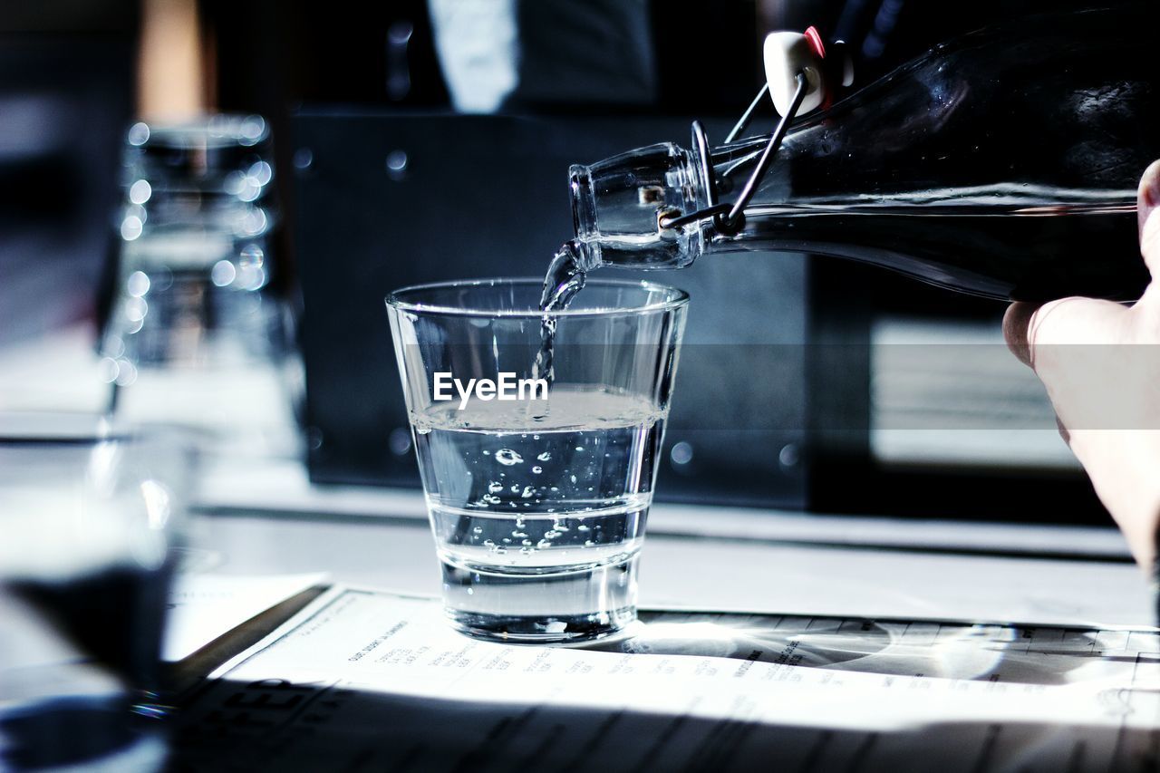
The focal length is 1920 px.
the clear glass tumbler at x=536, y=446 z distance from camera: 52.3cm.
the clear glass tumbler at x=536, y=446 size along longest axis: 9.9cm.
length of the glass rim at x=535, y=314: 8.4cm.
